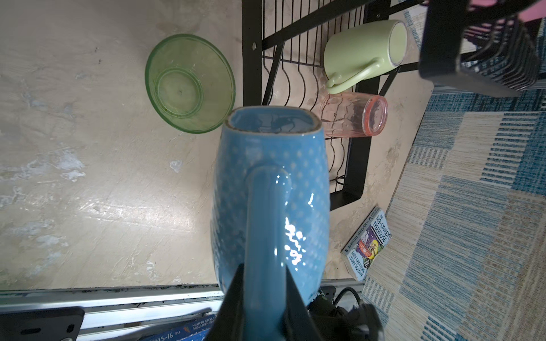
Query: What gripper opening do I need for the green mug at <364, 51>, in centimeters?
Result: 8.2cm, roughly.
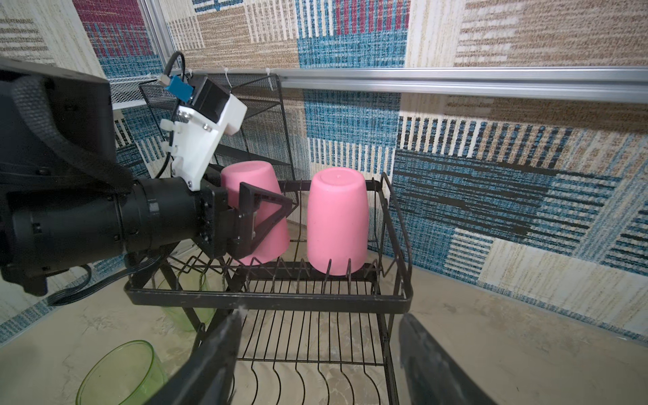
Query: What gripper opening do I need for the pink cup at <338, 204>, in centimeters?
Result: 6.9cm, roughly.
